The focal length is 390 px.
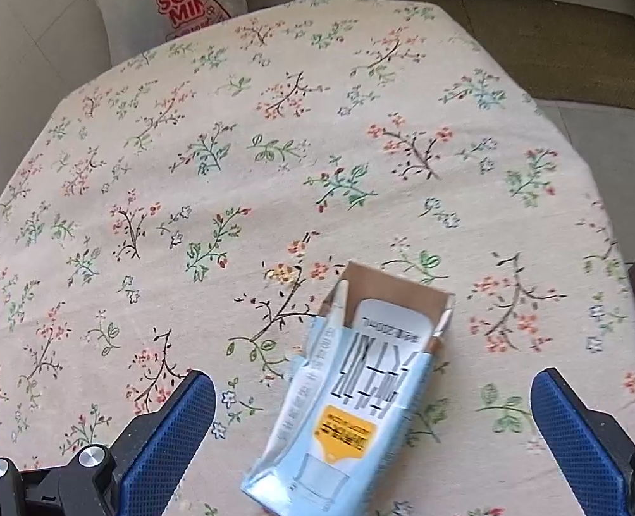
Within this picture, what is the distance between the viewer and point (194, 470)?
0.595 ft

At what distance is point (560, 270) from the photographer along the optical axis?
0.596 ft

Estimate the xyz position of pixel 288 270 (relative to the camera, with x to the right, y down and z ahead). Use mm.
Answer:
(-16, 7, 217)

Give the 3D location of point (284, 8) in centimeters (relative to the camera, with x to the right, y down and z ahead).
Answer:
(-4.3, -25.7, 34.5)

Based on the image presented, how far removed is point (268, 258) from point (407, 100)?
145 millimetres

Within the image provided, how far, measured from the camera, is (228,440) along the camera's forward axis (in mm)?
185

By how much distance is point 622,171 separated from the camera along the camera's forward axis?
461 mm

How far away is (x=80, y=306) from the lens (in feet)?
0.802

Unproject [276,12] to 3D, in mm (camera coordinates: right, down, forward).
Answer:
(-52, -252, 345)

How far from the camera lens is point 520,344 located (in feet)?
0.563

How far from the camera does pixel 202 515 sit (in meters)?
0.170

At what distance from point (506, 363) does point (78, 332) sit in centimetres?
27.2

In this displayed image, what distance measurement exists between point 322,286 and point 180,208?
0.383 ft

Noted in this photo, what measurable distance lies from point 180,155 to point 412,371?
8.98 inches

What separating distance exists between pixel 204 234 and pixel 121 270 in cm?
6.9

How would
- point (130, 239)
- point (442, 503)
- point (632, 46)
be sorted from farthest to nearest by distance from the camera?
1. point (632, 46)
2. point (130, 239)
3. point (442, 503)

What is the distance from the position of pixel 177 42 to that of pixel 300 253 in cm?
31.8

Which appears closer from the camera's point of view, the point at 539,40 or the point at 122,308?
the point at 122,308

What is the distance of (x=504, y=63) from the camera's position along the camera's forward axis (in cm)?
59.6

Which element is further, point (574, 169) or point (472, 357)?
point (574, 169)

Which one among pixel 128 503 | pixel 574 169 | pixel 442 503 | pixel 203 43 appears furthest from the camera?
pixel 203 43

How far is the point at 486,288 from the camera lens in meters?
0.188
